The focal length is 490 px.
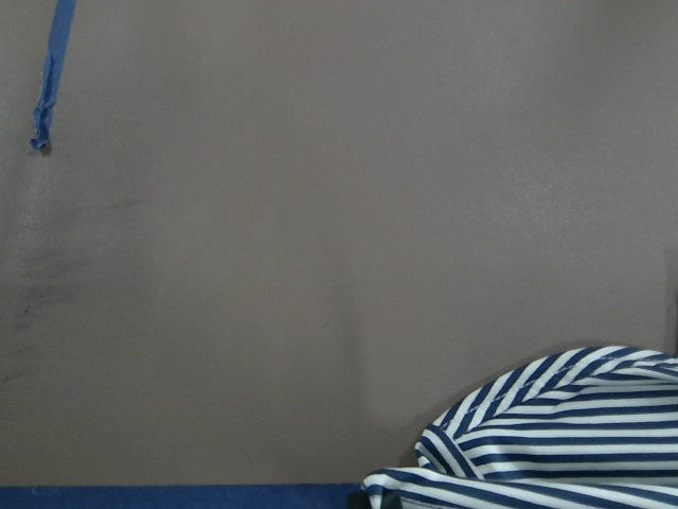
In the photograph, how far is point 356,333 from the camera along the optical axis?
0.205m

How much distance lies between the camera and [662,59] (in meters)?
0.254

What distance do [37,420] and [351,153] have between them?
17.2 centimetres

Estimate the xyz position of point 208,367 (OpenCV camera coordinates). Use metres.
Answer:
(-0.053, 0.044, 0.199)

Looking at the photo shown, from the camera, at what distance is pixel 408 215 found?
222 millimetres

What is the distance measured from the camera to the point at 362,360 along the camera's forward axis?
0.661 ft

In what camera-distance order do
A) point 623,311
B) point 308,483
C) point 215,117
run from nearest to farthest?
point 308,483 < point 623,311 < point 215,117

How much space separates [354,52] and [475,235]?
113mm

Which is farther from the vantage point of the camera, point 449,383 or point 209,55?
point 209,55

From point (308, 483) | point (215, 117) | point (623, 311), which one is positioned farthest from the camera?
point (215, 117)

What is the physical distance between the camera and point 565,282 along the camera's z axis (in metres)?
0.214

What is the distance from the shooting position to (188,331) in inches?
8.03

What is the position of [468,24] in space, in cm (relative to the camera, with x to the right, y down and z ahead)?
(6.8, -12.2, 25.8)

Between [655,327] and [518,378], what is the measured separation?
0.065m

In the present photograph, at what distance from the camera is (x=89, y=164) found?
0.228 m

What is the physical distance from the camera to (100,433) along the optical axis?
0.626 feet

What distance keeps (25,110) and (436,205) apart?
201mm

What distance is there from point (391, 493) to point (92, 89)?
0.739 ft

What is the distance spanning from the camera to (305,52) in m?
0.250

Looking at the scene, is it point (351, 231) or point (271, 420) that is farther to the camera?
point (351, 231)

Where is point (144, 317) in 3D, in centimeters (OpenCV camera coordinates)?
(-8.1, 2.5, 20.6)

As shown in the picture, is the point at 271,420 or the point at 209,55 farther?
the point at 209,55

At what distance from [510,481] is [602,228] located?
118 mm
